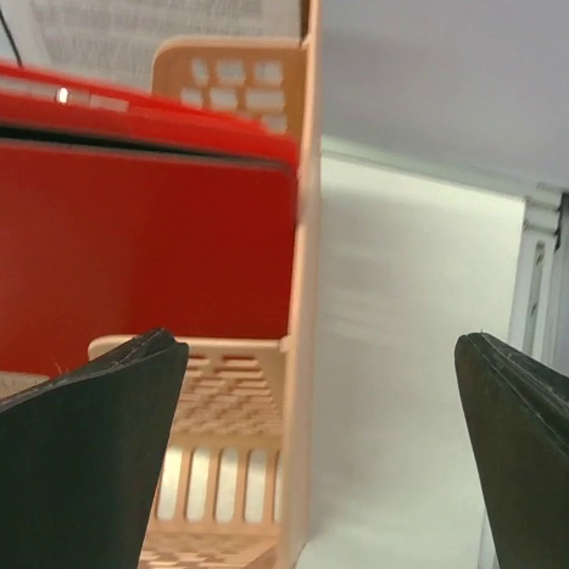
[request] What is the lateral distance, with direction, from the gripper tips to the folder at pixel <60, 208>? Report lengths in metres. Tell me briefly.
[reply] For the folder at pixel <60, 208>: 0.116 m to the left.
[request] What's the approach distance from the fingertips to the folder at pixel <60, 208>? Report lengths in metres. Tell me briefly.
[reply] Roughly 0.092 m.
